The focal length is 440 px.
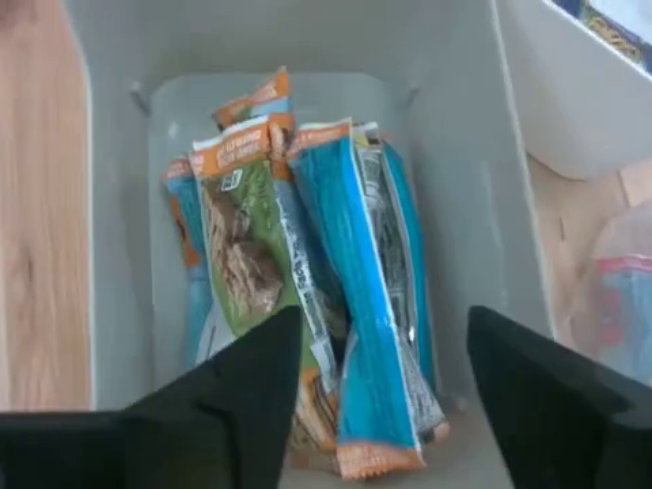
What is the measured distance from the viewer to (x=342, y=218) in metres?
0.167

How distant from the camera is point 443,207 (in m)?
0.199

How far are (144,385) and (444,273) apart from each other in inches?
5.26

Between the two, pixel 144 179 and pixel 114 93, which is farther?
pixel 144 179

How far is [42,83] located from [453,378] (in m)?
0.231

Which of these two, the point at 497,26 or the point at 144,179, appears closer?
the point at 497,26

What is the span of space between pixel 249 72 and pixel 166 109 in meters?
0.044

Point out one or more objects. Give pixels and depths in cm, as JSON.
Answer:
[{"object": "white tub", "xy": [614, 95], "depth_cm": 17.3}, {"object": "bars", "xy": [363, 273], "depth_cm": 15.7}]

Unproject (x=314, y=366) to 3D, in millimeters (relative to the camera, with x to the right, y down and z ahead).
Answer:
(-4, 43, 156)

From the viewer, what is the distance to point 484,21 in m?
0.157

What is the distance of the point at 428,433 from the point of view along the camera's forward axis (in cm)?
16.3

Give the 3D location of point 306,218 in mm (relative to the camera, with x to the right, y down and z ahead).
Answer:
(-8, -10, 176)

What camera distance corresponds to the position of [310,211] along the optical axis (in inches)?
6.96

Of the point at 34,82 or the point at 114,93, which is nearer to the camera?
the point at 114,93

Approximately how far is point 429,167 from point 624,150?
8.9cm

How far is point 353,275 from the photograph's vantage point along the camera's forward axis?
159 millimetres

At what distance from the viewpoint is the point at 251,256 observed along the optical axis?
0.517ft

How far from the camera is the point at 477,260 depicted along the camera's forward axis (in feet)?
0.573
